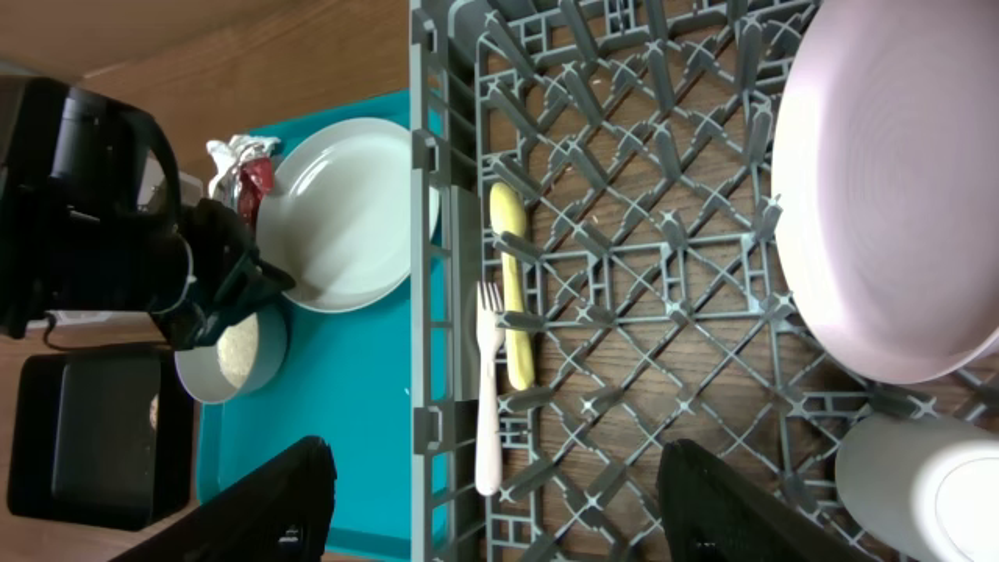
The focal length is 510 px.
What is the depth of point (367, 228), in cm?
48.2
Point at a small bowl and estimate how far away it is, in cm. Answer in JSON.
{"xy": [206, 383], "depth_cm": 48.3}
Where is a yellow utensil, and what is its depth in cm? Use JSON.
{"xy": [508, 217], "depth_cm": 38.7}
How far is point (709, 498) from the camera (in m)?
0.073
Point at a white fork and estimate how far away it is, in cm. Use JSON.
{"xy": [490, 341], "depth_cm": 38.0}
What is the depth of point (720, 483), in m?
0.072
